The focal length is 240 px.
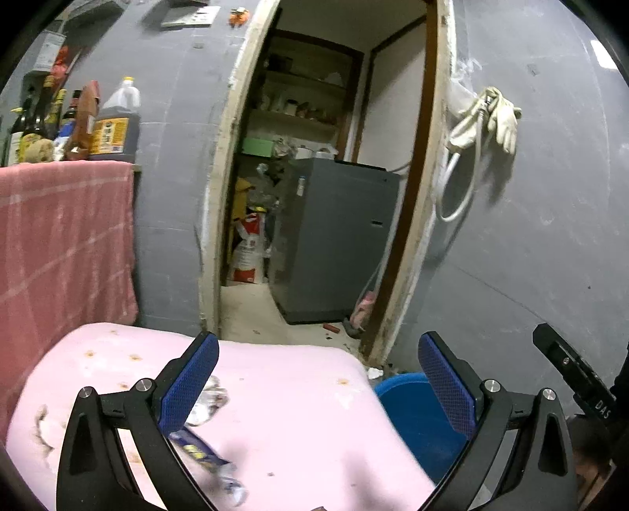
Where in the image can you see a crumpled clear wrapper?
(208, 397)

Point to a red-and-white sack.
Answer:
(247, 256)

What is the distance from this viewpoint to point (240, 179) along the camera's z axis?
144.2 centimetres

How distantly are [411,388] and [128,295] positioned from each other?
0.701 metres

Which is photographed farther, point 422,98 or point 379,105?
point 379,105

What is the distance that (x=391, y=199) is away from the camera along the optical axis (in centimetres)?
118.2

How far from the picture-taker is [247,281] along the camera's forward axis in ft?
5.296

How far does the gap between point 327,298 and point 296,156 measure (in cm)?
114.0

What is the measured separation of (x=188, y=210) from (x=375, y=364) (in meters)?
0.987

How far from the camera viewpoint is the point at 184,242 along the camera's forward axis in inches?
23.99

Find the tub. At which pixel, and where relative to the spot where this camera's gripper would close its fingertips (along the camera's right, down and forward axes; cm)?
(413, 416), offset (22.5, 31.6, 31.4)

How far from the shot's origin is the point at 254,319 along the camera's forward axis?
124.4cm

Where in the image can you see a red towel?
(59, 244)

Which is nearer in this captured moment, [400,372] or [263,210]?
[400,372]

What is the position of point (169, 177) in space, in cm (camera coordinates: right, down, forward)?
(-39.5, -23.5, 53.2)

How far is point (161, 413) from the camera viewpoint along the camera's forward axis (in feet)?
0.175

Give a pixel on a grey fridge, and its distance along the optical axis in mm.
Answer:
(334, 244), 1154 mm

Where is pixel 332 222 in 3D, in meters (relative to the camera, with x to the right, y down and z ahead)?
(0.078, -0.199, 1.109)

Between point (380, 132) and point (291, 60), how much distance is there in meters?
1.031

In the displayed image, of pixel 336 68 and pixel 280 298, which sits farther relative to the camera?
pixel 336 68

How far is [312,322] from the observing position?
131.0 centimetres

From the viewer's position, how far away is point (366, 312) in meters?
1.242
